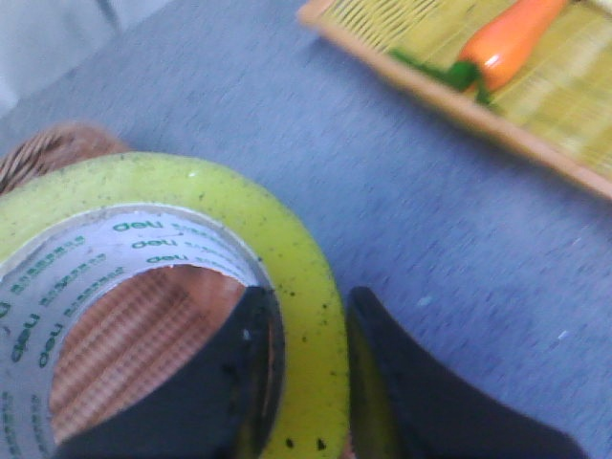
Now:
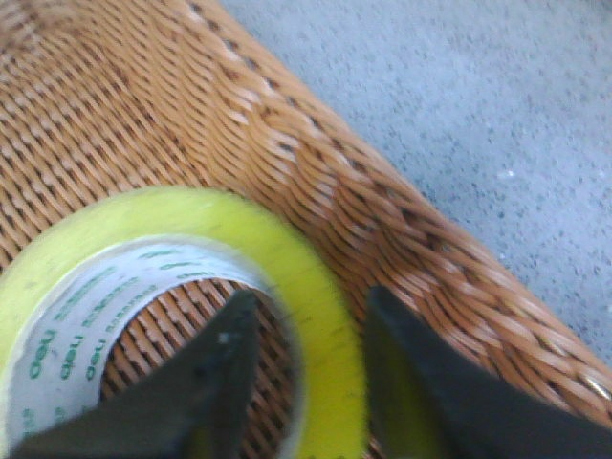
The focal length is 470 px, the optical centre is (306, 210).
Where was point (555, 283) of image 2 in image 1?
hidden
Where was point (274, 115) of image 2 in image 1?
hidden
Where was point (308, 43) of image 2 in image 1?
hidden
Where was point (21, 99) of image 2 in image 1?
hidden
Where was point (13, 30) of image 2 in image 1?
hidden
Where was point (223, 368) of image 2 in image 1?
on the gripper
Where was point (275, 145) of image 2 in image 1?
hidden
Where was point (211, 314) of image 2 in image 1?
on the gripper
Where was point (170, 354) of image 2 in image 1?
on the gripper
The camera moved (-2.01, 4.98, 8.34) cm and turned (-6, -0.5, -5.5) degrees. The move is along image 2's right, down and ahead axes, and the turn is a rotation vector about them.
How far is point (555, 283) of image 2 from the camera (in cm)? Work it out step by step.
Match in image 1: hidden, so can't triangulate
Estimated depth ≈ 19.2 cm
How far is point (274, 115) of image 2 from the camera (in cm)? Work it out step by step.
Match in image 1: hidden, so can't triangulate
Estimated depth ≈ 15.6 cm
